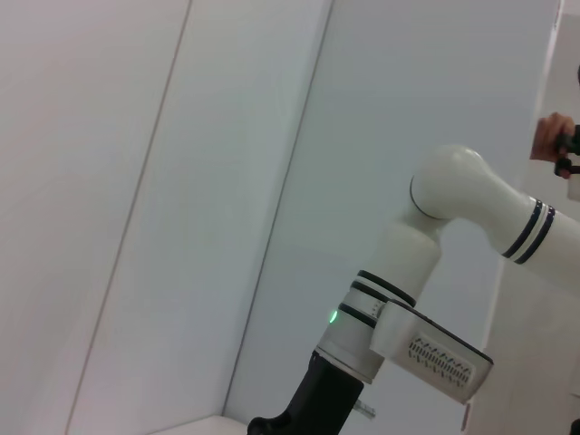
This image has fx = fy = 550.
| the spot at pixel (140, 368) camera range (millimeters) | 723 |
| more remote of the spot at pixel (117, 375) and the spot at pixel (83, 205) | spot at pixel (117, 375) |
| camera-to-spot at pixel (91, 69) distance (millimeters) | 544 |
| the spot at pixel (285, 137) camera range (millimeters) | 964 |
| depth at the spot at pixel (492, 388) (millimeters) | 1636 |
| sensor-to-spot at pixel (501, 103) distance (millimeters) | 872 |
